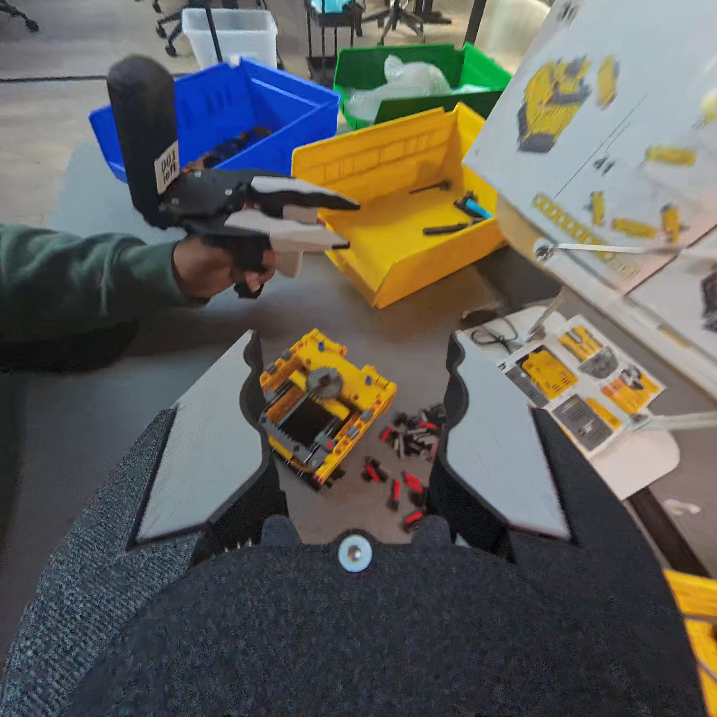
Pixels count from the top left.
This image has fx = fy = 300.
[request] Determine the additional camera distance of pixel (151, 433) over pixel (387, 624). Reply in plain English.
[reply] That's about 3.5 cm.
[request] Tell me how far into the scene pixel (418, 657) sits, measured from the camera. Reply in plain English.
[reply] Roughly 4.1 cm from the viewpoint.
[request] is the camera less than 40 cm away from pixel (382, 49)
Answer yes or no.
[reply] no
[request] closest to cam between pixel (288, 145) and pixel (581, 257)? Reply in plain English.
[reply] pixel (581, 257)
